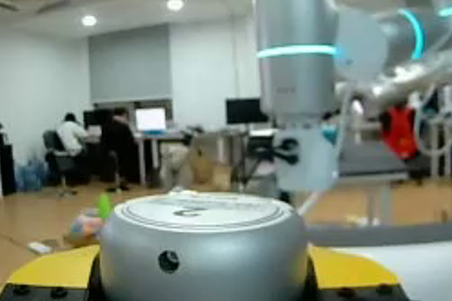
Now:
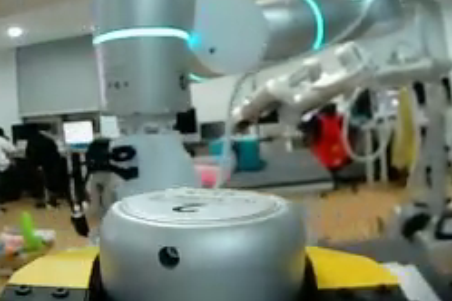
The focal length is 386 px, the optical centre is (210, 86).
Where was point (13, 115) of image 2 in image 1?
[85, 101]
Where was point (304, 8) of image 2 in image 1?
[406, 23]
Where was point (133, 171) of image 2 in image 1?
[294, 158]
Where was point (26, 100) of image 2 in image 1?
[98, 87]
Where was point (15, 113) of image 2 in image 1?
[87, 99]
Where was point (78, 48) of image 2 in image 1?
[152, 37]
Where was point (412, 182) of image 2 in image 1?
out of view
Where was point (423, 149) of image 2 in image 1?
out of view
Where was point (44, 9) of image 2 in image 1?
out of view
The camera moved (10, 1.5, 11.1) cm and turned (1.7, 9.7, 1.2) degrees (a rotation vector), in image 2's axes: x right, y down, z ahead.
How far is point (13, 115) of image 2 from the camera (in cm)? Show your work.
In image 1: (85, 101)
Lens distortion: too large to triangulate
Estimated depth ≈ 557.0 cm
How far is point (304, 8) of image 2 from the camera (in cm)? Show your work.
In image 1: (406, 23)
Lens distortion: too large to triangulate
Estimated depth ≈ 58.2 cm
